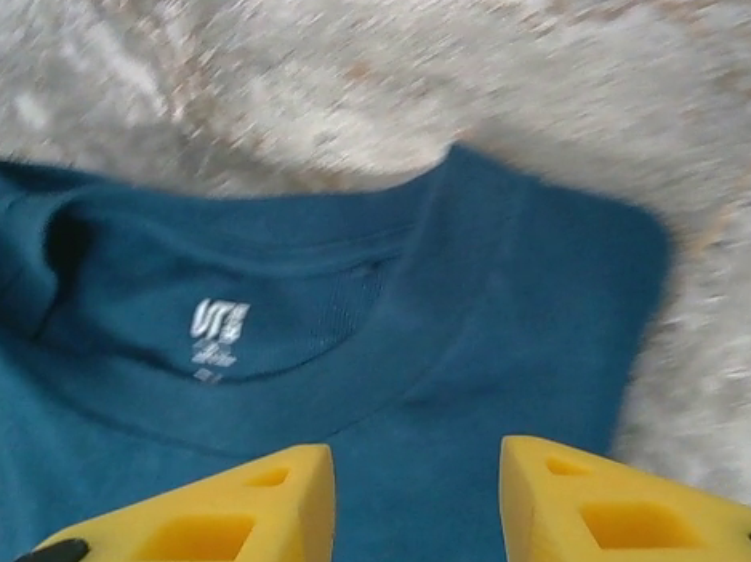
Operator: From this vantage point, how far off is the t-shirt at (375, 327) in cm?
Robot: Somewhere near 17cm.
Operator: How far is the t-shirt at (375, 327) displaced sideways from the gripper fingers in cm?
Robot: Best guess: 1cm to the left.
